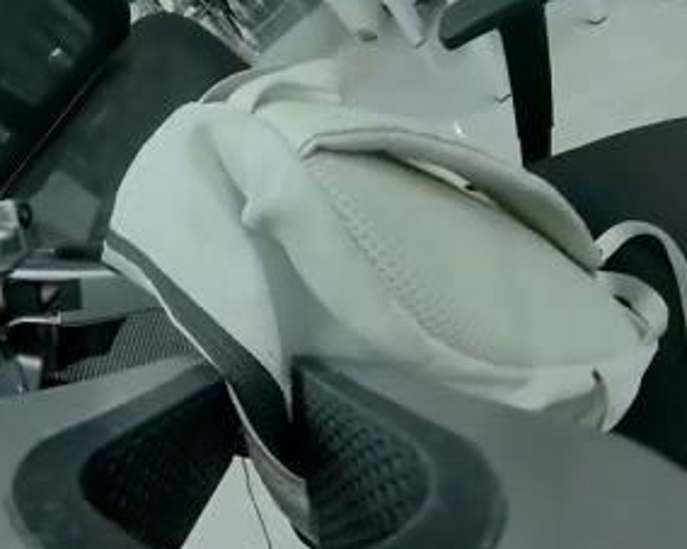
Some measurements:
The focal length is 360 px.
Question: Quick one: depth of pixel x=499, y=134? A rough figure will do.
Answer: 123 centimeters

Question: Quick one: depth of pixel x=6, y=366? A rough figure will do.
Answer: 16 centimeters

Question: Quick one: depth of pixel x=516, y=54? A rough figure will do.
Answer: 42 centimeters

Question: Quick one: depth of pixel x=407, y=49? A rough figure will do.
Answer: 173 centimeters

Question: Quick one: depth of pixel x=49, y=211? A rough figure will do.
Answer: 29 centimeters

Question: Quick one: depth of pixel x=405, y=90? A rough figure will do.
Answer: 161 centimeters

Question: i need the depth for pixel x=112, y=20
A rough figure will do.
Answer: 30 centimeters

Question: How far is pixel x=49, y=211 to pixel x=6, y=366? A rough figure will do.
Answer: 20 centimeters

